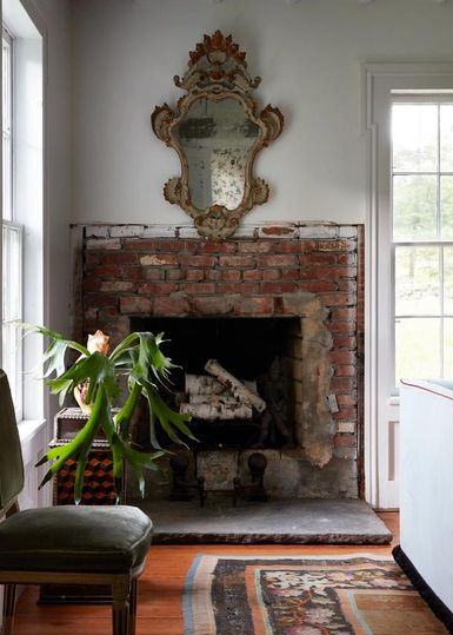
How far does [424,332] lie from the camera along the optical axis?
489 cm

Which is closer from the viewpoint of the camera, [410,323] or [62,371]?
[62,371]

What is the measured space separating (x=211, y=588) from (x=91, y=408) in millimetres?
937

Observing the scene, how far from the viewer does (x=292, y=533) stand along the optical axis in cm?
420

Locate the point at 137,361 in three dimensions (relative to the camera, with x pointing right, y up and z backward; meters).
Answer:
(-0.36, -0.18, -3.34)

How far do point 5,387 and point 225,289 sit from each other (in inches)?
84.9

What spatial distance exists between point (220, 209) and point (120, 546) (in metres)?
2.58

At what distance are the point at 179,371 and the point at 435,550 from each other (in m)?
2.14

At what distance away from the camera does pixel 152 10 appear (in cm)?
472

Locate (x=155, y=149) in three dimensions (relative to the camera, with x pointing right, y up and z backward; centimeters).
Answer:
(-41, 98, -474)

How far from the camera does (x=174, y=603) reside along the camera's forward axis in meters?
3.41

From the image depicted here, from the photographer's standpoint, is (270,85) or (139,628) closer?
(139,628)

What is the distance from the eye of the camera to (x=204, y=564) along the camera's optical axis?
3853mm

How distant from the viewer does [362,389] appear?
4829mm

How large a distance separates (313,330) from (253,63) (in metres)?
1.60

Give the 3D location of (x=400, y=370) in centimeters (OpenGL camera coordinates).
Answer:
(103, -31, -489)

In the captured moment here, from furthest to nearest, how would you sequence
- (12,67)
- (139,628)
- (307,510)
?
(307,510) → (12,67) → (139,628)

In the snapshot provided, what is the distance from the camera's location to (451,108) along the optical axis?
4867 millimetres

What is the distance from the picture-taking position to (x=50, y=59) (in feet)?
13.3

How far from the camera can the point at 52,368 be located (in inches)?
127

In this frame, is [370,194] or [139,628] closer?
[139,628]

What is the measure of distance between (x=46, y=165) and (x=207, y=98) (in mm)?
1201

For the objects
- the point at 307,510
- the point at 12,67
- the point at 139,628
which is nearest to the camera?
the point at 139,628
